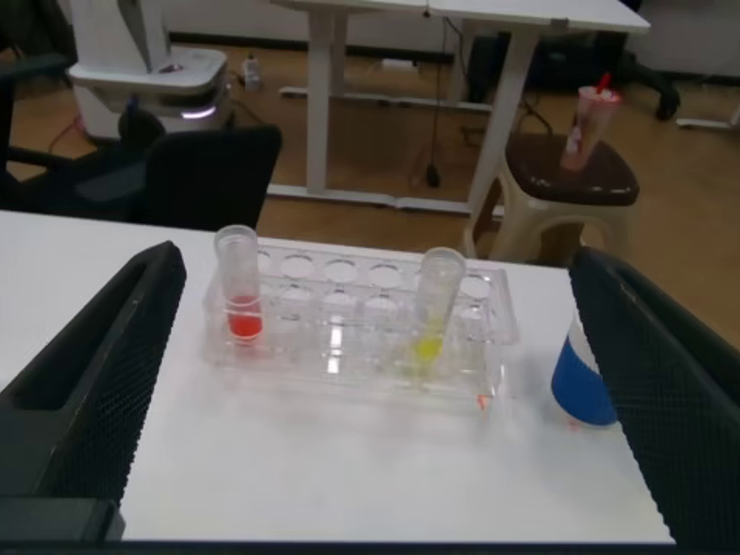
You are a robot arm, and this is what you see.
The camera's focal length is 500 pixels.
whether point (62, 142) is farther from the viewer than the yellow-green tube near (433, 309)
Yes

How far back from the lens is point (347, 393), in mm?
Roughly 407 mm.

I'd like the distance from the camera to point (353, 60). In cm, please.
298.9 cm.

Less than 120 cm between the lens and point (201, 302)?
Yes

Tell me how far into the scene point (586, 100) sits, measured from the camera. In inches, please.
Estimated at 44.3 in.

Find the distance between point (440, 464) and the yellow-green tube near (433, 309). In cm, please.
About 11.5 cm.

